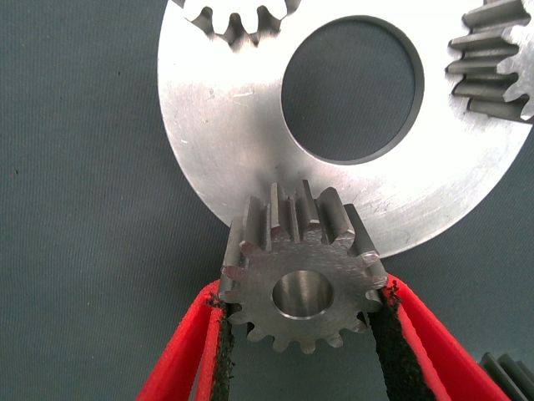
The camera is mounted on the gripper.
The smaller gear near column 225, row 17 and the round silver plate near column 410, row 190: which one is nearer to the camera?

smaller gear

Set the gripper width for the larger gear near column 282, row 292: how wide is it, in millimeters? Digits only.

40

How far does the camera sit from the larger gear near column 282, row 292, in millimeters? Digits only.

85

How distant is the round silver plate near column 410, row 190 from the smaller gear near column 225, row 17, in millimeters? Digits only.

90

